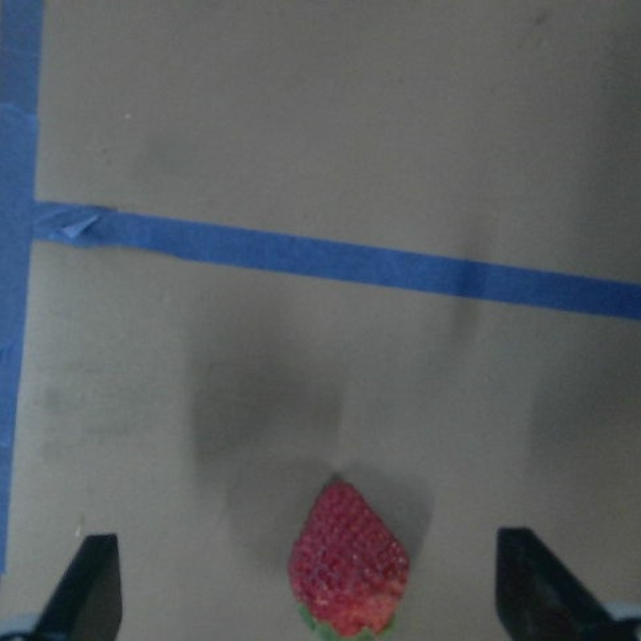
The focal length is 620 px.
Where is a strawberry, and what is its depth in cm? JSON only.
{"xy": [349, 566], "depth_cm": 15.5}
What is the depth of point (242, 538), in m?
0.18
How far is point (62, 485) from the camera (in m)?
0.17
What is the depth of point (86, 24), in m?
0.15
